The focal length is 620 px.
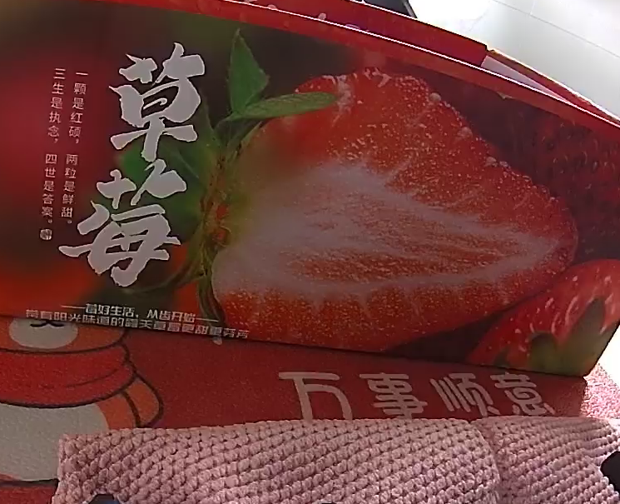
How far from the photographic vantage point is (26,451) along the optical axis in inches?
6.65

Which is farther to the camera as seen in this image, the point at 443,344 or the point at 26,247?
the point at 443,344

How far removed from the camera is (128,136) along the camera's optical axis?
0.195m

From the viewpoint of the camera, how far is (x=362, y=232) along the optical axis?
233 mm

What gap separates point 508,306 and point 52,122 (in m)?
0.201

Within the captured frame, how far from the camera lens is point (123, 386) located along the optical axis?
0.208 metres

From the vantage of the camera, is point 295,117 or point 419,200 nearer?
point 295,117

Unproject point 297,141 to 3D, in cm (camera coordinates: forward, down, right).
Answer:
(20.9, -3.8, -0.4)

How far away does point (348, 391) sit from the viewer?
24.3 cm

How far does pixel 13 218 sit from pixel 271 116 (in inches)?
3.74

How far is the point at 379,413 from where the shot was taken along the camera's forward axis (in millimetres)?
238

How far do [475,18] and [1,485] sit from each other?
135.0cm

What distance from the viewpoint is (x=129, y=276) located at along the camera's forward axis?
221mm

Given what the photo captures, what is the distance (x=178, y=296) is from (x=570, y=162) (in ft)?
0.543

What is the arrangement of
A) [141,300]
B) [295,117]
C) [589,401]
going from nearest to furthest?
[295,117], [141,300], [589,401]

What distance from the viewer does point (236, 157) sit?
8.18 inches

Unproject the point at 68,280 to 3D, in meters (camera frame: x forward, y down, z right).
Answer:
(0.216, 0.009, -0.088)
